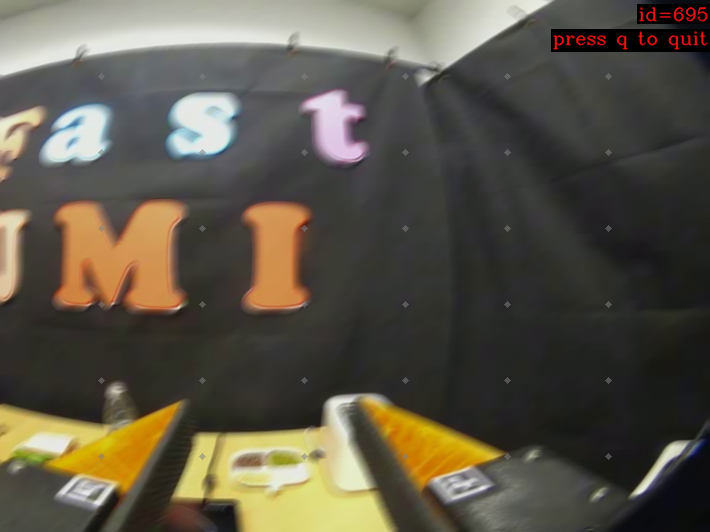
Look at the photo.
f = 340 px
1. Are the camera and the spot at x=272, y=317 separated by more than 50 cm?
Yep.
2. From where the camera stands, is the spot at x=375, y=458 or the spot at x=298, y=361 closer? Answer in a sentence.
Between the spot at x=375, y=458 and the spot at x=298, y=361, the lens is nearest to the spot at x=375, y=458.
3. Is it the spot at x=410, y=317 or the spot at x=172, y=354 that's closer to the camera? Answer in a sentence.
Out of the spot at x=410, y=317 and the spot at x=172, y=354, closest to the camera is the spot at x=172, y=354.
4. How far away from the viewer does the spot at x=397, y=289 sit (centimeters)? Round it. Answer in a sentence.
The spot at x=397, y=289 lies at roughly 97 cm from the camera.
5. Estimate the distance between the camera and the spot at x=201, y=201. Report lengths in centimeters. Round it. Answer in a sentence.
The spot at x=201, y=201 has a depth from the camera of 78 cm.
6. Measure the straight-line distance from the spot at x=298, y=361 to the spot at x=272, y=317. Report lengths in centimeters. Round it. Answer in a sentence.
The segment joining the spot at x=298, y=361 and the spot at x=272, y=317 has a length of 16 cm.
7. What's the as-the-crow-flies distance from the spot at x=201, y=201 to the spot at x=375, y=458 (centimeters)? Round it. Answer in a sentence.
The straight-line distance between the spot at x=201, y=201 and the spot at x=375, y=458 is 83 cm.
